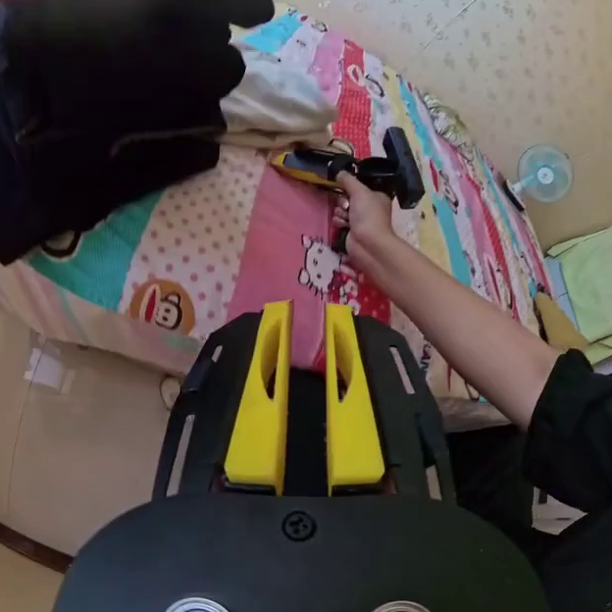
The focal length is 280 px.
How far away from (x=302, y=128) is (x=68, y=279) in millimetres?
373

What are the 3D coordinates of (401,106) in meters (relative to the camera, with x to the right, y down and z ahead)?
(0.360, -0.764, 0.859)

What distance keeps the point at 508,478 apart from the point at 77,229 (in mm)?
866

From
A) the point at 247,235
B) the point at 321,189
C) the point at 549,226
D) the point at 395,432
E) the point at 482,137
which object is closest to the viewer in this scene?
the point at 395,432

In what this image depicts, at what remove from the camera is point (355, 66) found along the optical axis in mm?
834

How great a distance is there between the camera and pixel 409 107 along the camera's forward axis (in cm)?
91.5

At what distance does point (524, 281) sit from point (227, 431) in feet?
3.785

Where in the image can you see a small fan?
(546, 174)

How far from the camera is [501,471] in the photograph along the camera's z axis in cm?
47.6

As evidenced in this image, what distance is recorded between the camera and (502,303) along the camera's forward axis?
653 mm

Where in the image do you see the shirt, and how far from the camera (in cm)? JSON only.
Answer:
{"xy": [279, 91], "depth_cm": 33.0}

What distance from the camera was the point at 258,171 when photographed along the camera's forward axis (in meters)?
0.350

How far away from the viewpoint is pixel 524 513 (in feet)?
1.242

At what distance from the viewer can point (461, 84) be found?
42.02 inches

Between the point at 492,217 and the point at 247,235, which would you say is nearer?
the point at 247,235

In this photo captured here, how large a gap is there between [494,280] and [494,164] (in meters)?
1.302

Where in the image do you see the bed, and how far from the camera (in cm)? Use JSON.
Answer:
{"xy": [268, 253], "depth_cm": 30.0}

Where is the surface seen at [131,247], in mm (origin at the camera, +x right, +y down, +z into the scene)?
(-164, -56, 228)

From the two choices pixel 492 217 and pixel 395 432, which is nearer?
pixel 395 432

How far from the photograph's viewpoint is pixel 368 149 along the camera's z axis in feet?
1.783
